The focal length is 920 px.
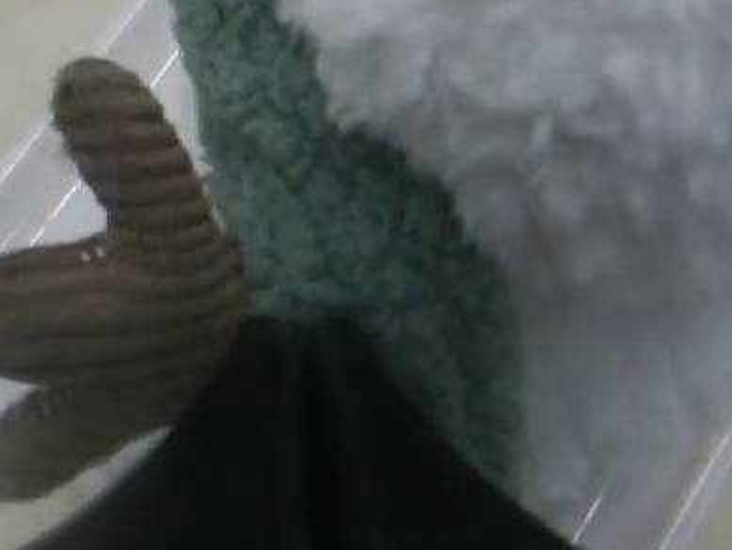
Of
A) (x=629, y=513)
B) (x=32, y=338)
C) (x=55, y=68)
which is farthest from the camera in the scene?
(x=55, y=68)

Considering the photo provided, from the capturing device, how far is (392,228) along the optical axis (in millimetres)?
111

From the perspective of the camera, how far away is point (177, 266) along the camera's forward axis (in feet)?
0.356

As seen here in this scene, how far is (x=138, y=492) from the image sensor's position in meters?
0.075

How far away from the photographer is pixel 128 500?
74mm

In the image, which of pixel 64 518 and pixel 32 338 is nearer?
pixel 32 338

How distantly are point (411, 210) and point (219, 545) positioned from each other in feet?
0.174

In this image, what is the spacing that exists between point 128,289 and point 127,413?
17 mm

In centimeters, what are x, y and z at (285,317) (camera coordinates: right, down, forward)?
(-1.0, 0.5, 11.7)

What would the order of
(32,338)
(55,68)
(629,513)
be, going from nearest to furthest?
1. (32,338)
2. (629,513)
3. (55,68)

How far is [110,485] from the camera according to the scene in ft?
0.867

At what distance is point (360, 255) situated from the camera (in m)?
0.113

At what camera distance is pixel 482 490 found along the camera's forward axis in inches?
3.22

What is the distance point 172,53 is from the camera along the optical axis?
28.0 centimetres

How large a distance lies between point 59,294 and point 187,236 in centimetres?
1.6

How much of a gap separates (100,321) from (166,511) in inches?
1.51

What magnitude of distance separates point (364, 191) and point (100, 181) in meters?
0.031

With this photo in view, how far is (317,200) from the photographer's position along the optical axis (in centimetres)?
11.4

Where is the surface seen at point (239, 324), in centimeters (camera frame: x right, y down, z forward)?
(-1.6, 0.6, 11.5)

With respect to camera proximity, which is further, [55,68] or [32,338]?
[55,68]

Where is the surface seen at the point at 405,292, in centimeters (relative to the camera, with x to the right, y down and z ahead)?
(0.5, 0.2, 11.3)

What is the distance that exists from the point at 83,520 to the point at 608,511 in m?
0.201

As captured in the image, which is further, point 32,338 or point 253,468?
point 32,338
